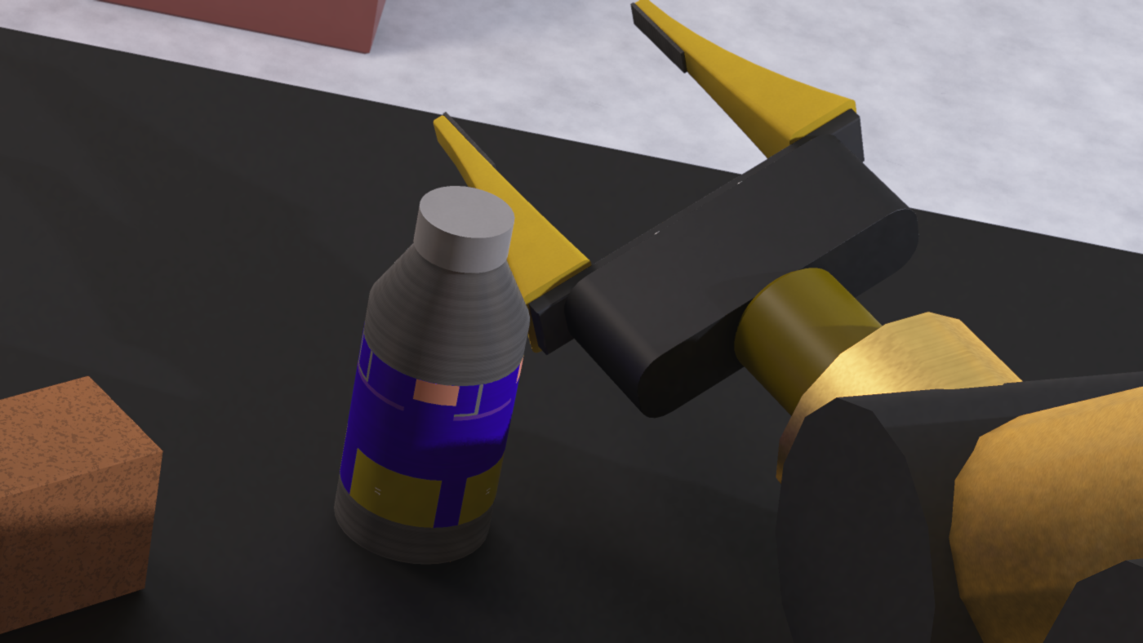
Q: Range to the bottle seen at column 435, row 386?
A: Close to 109.9 cm.
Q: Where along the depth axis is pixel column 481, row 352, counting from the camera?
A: Roughly 109.5 cm.
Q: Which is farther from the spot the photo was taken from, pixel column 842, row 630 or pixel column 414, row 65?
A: Pixel column 414, row 65 is further.
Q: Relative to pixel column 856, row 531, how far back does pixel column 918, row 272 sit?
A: 28.2 cm behind.
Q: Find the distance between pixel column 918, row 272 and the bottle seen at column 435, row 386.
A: Approximately 30.4 cm.
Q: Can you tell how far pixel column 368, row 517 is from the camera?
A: Close to 113.3 cm.
